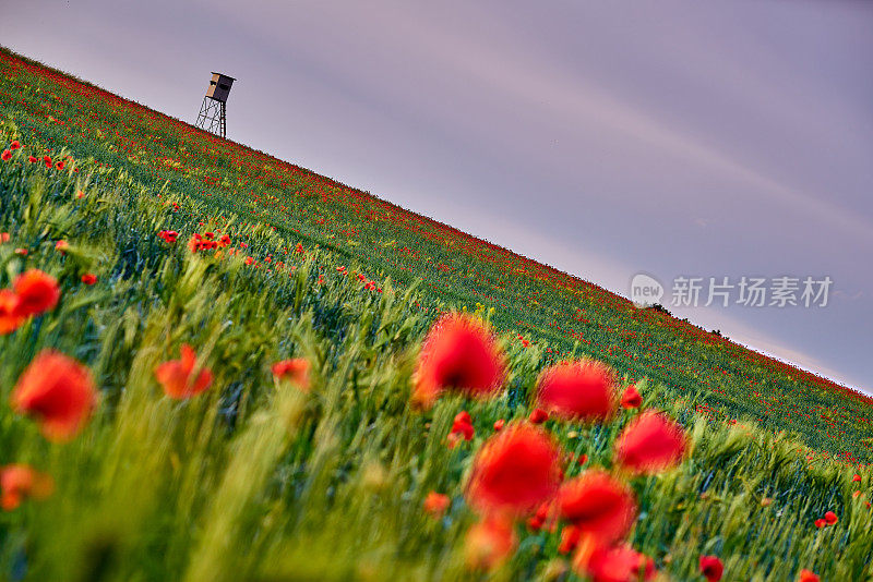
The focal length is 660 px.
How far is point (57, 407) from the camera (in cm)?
36.6
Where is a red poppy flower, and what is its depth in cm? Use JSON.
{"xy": [514, 471], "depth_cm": 44.1}
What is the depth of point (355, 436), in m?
0.585
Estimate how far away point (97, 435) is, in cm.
41.3
